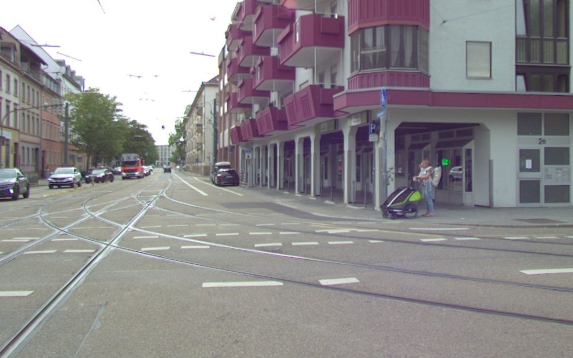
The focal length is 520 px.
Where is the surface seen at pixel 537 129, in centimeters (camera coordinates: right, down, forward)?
(894, -171, 1800)

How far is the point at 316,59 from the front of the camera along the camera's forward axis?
77.2 ft

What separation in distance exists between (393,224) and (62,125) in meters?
66.2

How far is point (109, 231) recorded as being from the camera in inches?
461

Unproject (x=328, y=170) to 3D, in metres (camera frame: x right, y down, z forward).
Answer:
(2.99, -0.60, 36.12)

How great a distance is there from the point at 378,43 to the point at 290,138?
13442 mm

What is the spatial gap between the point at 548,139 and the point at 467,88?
3929mm

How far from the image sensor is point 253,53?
117 ft

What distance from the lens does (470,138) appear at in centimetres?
1901

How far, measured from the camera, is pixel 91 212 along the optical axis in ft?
56.1

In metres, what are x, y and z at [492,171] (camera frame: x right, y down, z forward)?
(7.16, -0.24, 17.76)

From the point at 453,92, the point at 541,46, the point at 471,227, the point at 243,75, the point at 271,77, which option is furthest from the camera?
the point at 243,75

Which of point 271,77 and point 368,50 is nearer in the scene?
point 368,50

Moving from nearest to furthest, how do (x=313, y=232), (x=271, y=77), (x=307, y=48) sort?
(x=313, y=232)
(x=307, y=48)
(x=271, y=77)

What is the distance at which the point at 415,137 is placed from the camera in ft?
77.5

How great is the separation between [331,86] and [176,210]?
894 cm

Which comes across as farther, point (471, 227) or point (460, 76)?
point (460, 76)

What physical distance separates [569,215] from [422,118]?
553cm

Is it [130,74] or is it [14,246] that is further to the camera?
[130,74]

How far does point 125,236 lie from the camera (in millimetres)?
10906

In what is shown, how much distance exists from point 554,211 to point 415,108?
542 cm

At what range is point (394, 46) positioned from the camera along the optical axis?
16764mm

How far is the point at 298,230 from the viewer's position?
1161 centimetres
